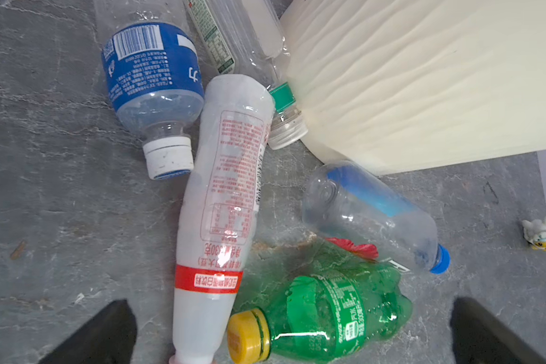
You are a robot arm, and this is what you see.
[request] If you average the pixel positions of the blue-labelled bottle at <152, 72> and the yellow cap at <246, 330>, is the result to the left or right of the yellow cap at <246, 330>?
[reply] left
[request] To tow the yellow cap at <246, 330> farther from the blue-labelled bottle at <152, 72>, which way should the robot drag it, left or right?
[reply] right
